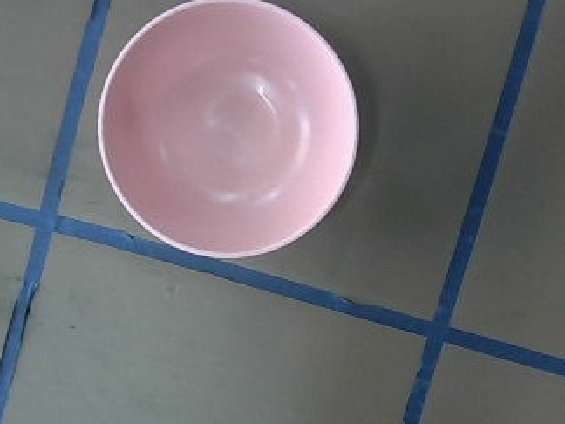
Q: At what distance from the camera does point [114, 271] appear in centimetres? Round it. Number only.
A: 47
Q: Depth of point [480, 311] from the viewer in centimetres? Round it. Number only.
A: 48
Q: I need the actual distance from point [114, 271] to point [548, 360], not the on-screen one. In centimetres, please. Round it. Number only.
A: 26
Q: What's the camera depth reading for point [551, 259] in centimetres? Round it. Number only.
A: 47
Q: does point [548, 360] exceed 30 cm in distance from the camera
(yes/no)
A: Yes
